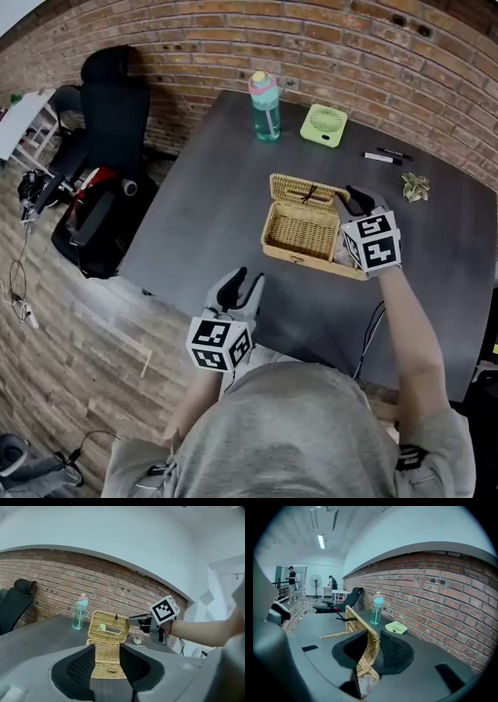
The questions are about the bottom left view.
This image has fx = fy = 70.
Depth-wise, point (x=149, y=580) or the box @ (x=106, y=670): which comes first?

The box @ (x=106, y=670) is closer.

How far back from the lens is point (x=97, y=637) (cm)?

About 29.9 cm.

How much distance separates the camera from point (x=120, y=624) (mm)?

Close to 326 mm.

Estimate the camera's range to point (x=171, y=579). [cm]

Its depth is about 81.6 cm.

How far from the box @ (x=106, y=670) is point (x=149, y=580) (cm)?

About 93.4 cm.

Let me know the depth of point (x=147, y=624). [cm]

It's 26.7 cm away.

